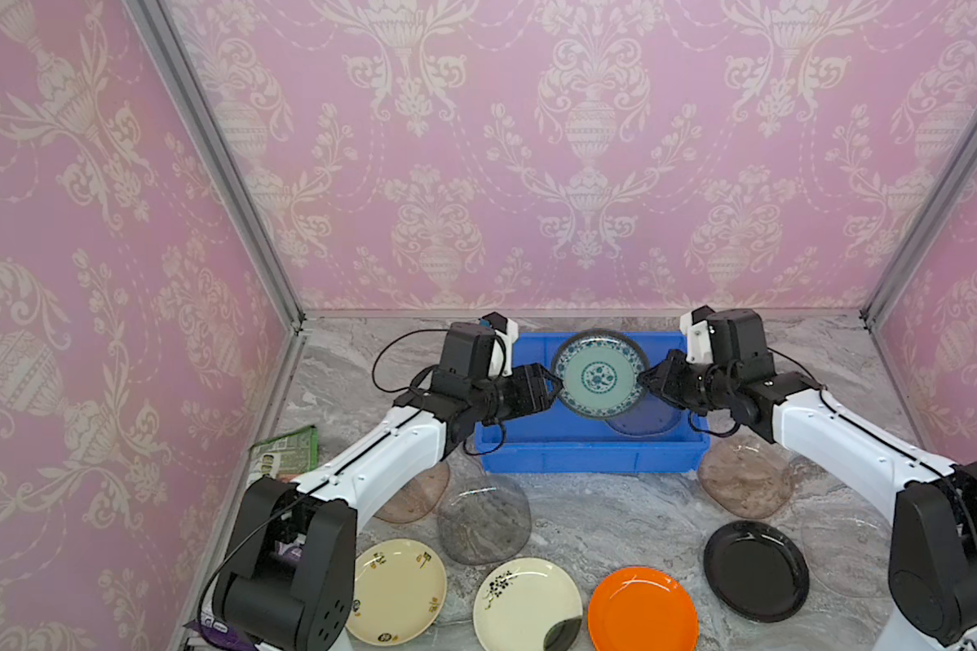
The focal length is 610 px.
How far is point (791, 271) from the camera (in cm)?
119.6
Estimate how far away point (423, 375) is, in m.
0.729
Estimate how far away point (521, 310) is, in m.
1.273
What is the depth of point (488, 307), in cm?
127.1
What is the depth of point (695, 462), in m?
0.971
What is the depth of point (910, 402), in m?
1.160
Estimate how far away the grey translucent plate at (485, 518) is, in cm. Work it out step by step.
True size ≈ 14.8 cm
Edges: (438, 518), (532, 518)
Size in the image = 532 − 438 = 94 px
Distance = focal length × true size ÷ size in the image = 610 × 14.8 ÷ 94 = 96.0 cm
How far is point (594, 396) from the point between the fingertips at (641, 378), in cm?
7.6
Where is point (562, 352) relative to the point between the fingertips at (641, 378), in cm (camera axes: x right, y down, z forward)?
-12.0, -4.0, 2.0
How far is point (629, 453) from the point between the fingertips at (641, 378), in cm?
13.4
